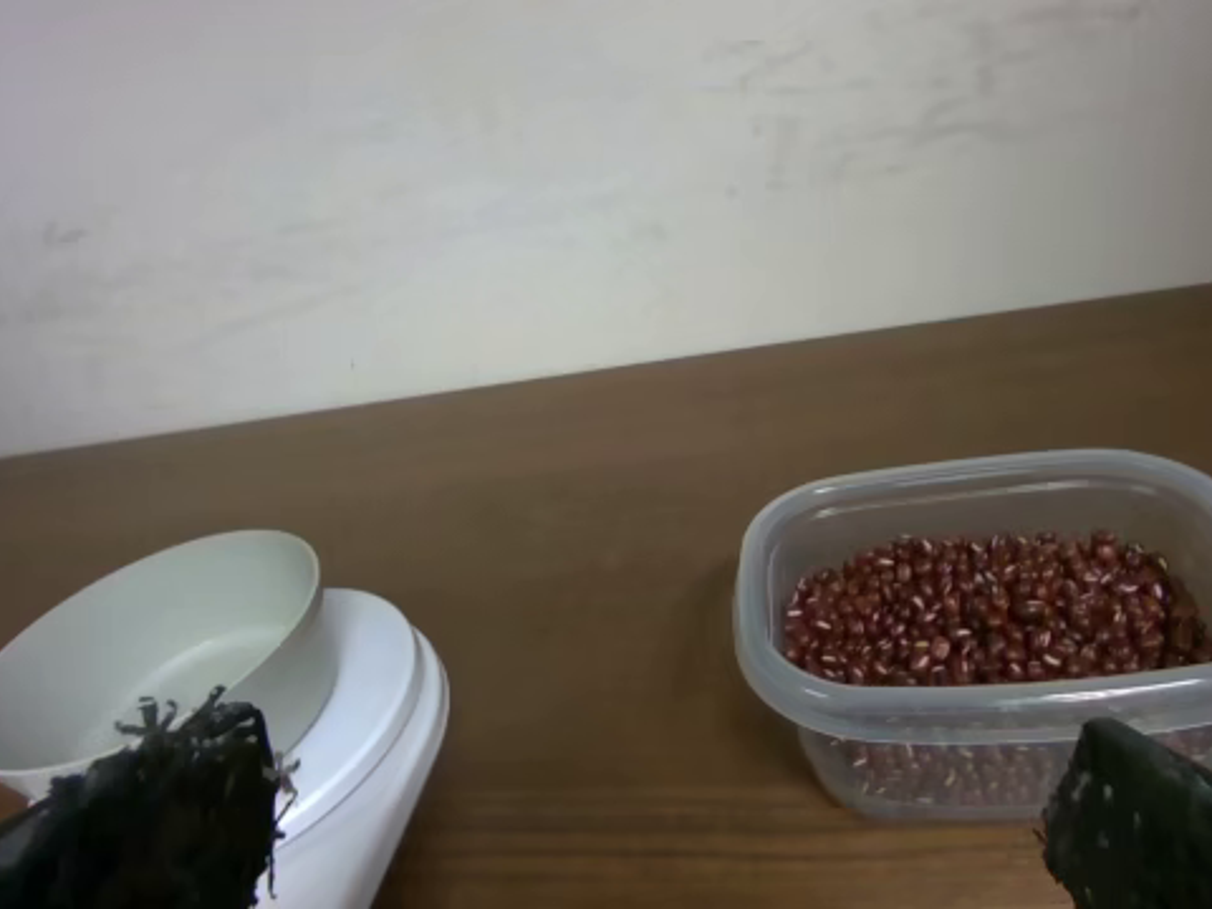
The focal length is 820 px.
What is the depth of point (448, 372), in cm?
65.2
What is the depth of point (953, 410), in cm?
48.5
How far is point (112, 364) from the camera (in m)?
0.671
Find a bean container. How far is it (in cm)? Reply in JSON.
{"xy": [922, 753], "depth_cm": 23.2}
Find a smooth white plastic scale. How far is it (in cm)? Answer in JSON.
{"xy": [367, 748], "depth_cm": 28.6}
